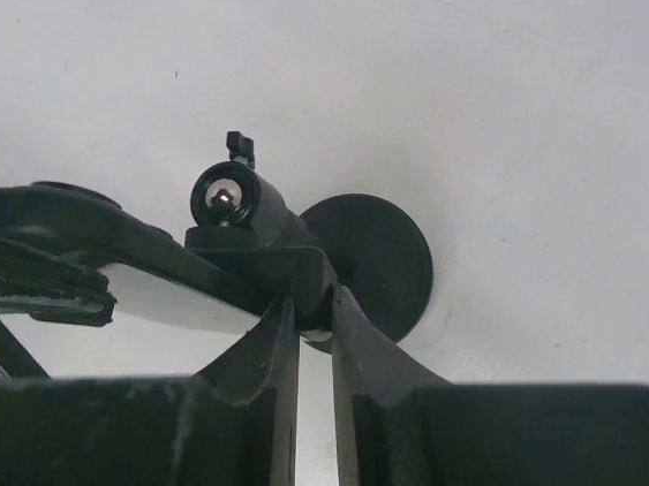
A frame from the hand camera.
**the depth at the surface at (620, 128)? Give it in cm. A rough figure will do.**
About 31 cm from the camera.

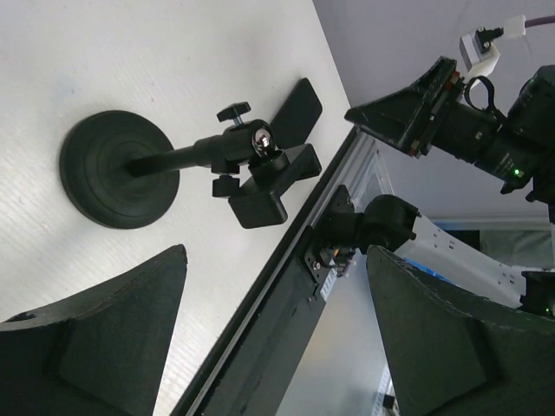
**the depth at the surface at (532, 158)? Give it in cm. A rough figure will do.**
About 35 cm from the camera.

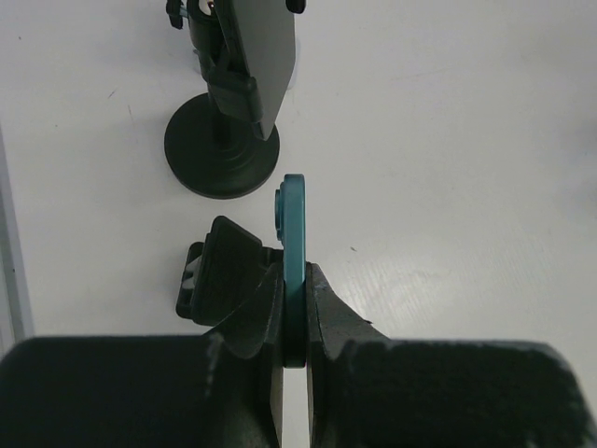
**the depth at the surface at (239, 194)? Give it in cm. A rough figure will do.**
About 35 cm from the camera.

